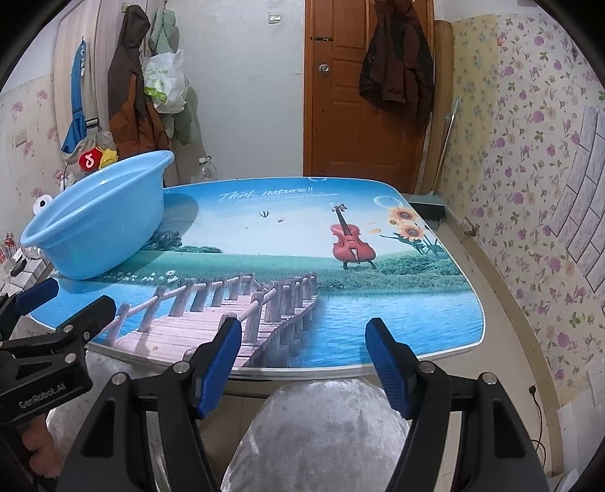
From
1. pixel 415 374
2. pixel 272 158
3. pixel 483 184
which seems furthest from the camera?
pixel 272 158

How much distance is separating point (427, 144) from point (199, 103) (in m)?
1.665

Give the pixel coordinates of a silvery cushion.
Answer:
[321, 428]

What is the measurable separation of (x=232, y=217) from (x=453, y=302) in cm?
28.4

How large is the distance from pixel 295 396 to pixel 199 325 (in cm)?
9.3

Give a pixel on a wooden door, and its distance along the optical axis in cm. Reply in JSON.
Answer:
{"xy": [359, 114], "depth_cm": 131.7}

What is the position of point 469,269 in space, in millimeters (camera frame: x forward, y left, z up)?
(1027, -907, -55)

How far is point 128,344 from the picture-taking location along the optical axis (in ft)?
0.465

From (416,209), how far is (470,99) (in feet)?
2.823

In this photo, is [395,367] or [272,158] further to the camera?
[272,158]

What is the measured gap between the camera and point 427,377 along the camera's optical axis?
0.214 feet

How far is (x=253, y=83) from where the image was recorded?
1169 millimetres

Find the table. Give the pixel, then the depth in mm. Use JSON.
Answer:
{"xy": [378, 295], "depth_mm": 194}

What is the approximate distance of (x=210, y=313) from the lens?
0.176 metres

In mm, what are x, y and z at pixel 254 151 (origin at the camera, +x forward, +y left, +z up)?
(1505, 348, 770)

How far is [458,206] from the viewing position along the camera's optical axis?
4.058 ft

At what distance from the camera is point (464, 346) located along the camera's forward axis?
146 millimetres

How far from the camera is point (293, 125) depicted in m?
1.390

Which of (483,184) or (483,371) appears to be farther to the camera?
(483,184)

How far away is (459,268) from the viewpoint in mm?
222
